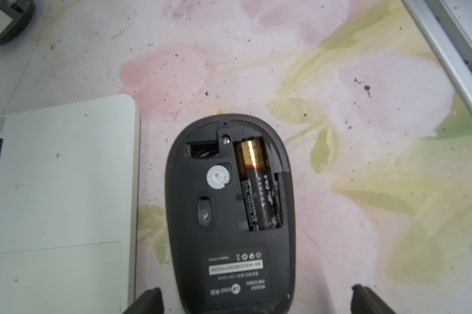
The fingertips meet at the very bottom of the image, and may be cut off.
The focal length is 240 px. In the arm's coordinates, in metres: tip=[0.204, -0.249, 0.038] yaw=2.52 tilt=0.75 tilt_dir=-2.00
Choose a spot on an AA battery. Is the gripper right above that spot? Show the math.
AA battery: pixel (258, 182)
Going straight down, the gripper lands at: (259, 298)
Gap right in the image ≈ 0.000 m
Gap up in the image ≈ 0.047 m
Image right, in the arm's axes = (cos(yaw), sin(yaw)) = (cos(2.52), sin(2.52)) = (-0.813, 0.582)
Image up, in the arm's axes = (-sin(yaw), cos(yaw)) = (-0.582, -0.813)
Move = gap right · image right + gap up · image up = 0.000 · (-0.813, 0.582) + 0.047 · (-0.582, -0.813) = (-0.027, -0.038) m
Goal = tip + move = (0.204, -0.249) + (-0.027, -0.038) = (0.177, -0.287) m
Length of the move = √((-0.027)² + (-0.038)²) = 0.047 m
Lined up (within 0.02 m)? 0.047 ≥ 0.02, so no
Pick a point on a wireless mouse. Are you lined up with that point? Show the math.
Wireless mouse: pixel (231, 225)
Going straight down, the gripper lands at: (259, 298)
Gap right in the image ≈ -0.012 m
Gap up in the image ≈ 0.028 m
Image right, in the arm's axes = (cos(yaw), sin(yaw)) = (cos(2.52), sin(2.52)) = (-0.813, 0.582)
Image up, in the arm's axes = (-sin(yaw), cos(yaw)) = (-0.582, -0.813)
Move = gap right · image right + gap up · image up = -0.012 · (-0.813, 0.582) + 0.028 · (-0.582, -0.813) = (-0.007, -0.030) m
Goal = tip + move = (0.204, -0.249) + (-0.007, -0.030) = (0.197, -0.279) m
Length of the move = √((-0.007)² + (-0.030)²) = 0.031 m
Lined up (within 0.02 m)? 0.031 ≥ 0.02, so no
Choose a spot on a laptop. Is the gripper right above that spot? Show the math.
Laptop: pixel (69, 167)
Going straight down, the gripper lands at: (259, 298)
Gap right in the image ≈ -0.117 m
Gap up in the image ≈ 0.061 m
Image right, in the arm's axes = (cos(yaw), sin(yaw)) = (cos(2.52), sin(2.52)) = (-0.813, 0.582)
Image up, in the arm's axes = (-sin(yaw), cos(yaw)) = (-0.582, -0.813)
Move = gap right · image right + gap up · image up = -0.117 · (-0.813, 0.582) + 0.061 · (-0.582, -0.813) = (0.060, -0.118) m
Goal = tip + move = (0.204, -0.249) + (0.060, -0.118) = (0.264, -0.367) m
Length of the move = √(0.060² + (-0.118)²) = 0.132 m
Lined up (within 0.02 m)? 0.132 ≥ 0.02, so no
